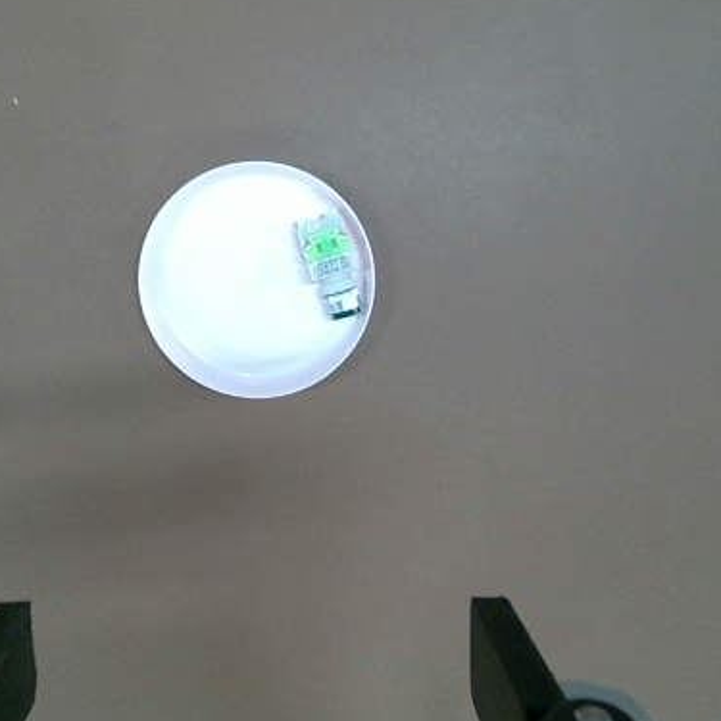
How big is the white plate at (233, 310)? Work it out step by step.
Actual size ≈ 18.4 cm
Edges: (256, 162), (256, 397)
Size in pixels = 397 - 162 = 235 px
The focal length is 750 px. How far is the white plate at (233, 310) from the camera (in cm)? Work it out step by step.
Distance = focal length · actual size / size in pixels = 750 · 18.4 / 235 = 58.7 cm
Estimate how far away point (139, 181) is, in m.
0.587
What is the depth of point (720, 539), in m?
0.617
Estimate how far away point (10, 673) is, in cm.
13.9
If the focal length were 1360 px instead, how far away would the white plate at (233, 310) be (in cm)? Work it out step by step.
Distance = focal length · actual size / size in pixels = 1360 · 18.4 / 235 = 106.5 cm
